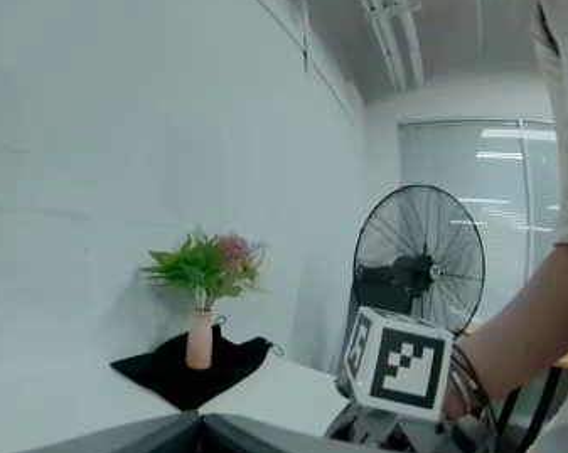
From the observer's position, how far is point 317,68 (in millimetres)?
1579

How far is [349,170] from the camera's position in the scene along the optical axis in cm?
198.8

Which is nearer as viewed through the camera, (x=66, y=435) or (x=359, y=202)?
(x=66, y=435)

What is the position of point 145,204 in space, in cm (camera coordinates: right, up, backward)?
(-29.9, 6.0, -51.5)

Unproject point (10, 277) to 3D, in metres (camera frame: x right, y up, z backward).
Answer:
(-0.437, -0.058, -0.257)

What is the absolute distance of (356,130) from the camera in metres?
2.288

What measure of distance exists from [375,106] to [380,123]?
20.7cm

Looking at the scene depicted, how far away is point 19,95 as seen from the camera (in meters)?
0.288

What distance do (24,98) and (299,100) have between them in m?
1.165

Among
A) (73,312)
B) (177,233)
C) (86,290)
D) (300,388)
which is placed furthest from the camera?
(177,233)

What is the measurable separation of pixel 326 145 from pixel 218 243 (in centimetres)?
120.9

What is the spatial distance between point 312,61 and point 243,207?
119.6 centimetres

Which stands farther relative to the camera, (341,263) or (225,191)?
(341,263)

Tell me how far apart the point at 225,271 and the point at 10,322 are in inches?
16.89

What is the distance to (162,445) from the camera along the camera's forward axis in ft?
0.181

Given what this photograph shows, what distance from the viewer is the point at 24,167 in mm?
296

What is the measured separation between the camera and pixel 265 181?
3.136 ft

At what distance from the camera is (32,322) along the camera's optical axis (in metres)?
0.275

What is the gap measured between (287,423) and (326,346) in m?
1.386

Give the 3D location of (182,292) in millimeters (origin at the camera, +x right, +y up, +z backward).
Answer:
(-251, -162, -590)

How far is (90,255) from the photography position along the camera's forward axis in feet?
1.284

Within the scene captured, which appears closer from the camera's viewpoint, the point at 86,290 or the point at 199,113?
the point at 86,290

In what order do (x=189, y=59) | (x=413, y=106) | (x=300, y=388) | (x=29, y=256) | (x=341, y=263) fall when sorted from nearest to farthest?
(x=29, y=256)
(x=300, y=388)
(x=189, y=59)
(x=341, y=263)
(x=413, y=106)
